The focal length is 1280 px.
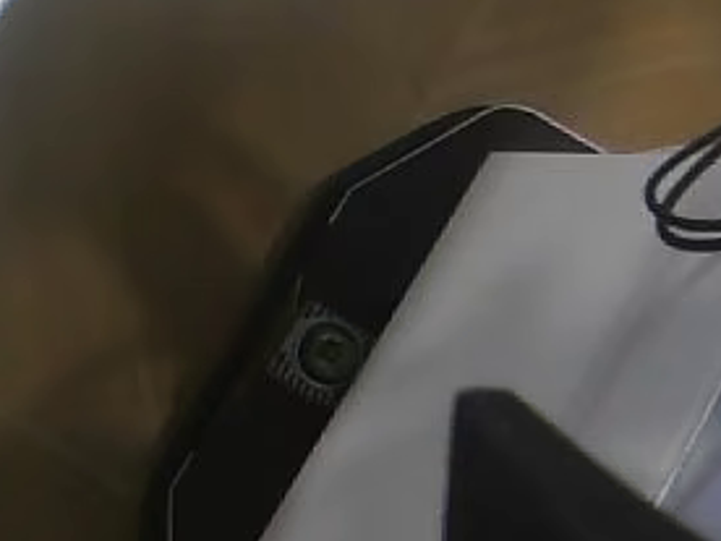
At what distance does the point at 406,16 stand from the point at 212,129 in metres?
0.213

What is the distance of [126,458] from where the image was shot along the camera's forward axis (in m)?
1.115

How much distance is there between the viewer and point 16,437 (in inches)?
43.41

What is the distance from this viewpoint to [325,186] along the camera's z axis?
1.140m

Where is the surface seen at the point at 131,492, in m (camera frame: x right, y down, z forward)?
(-0.200, 0.195, 1.112)

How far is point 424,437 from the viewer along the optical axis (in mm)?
835

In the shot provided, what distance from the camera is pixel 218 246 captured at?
115.8cm

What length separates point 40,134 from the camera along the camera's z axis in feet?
3.768

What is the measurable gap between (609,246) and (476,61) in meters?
0.488

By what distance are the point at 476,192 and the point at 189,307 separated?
0.307 meters

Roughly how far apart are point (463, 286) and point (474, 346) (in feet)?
0.228

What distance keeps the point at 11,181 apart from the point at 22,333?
0.459ft

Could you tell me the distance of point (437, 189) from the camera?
3.370ft

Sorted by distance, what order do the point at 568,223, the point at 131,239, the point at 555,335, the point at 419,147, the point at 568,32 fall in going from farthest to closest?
the point at 568,32 > the point at 131,239 > the point at 419,147 > the point at 568,223 > the point at 555,335

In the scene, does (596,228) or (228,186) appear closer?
(596,228)

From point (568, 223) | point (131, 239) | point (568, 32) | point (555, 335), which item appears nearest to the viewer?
point (555, 335)

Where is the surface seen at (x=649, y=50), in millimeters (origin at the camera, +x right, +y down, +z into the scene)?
(266, -205, 1242)

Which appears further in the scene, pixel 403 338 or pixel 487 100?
pixel 487 100

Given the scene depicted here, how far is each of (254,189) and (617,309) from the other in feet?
1.694

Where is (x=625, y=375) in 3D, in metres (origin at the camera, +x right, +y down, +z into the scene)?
(0.131, 0.052, 0.672)

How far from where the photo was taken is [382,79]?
1.204 metres

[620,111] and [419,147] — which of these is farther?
[620,111]

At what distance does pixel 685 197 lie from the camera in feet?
2.040
